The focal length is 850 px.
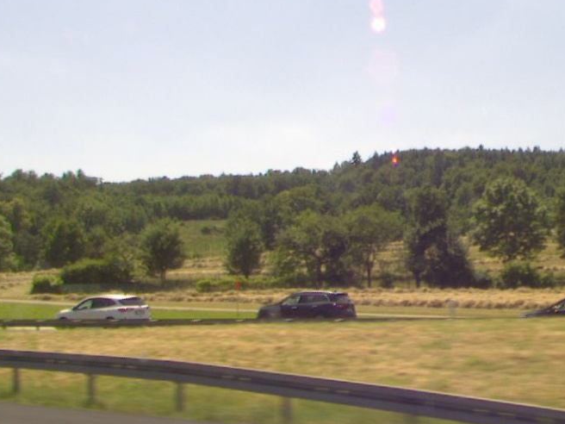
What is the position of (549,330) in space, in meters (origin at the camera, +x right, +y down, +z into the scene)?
(5.21, 2.20, 15.83)

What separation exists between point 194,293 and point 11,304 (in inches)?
602

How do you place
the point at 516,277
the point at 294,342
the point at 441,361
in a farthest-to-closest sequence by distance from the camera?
the point at 516,277 > the point at 294,342 > the point at 441,361

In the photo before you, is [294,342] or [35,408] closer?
[35,408]

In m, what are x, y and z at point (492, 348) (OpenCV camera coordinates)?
(3.88, 2.42, 15.13)

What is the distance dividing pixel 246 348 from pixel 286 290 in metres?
59.6

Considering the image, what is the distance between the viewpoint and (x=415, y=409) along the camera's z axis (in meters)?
10.0

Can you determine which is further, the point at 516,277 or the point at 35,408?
the point at 516,277

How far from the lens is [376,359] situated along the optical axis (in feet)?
51.3

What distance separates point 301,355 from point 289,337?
1946 millimetres

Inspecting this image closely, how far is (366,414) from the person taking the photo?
10735 mm

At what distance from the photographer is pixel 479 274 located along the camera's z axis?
77800 millimetres

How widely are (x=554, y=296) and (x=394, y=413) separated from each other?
59.0 m

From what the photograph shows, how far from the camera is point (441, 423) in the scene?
397 inches

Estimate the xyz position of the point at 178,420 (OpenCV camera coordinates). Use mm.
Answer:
(-1350, 2656, 11319)

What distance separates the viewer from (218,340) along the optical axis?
19191mm

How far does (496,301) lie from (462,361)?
51.6 m

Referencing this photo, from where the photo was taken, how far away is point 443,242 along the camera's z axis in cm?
7858

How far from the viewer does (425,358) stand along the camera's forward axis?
15.2 metres

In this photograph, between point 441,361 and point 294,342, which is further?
point 294,342

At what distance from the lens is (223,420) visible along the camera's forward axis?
11596mm

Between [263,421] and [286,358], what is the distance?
18.8 ft

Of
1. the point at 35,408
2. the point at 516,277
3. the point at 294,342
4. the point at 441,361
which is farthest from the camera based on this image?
the point at 516,277
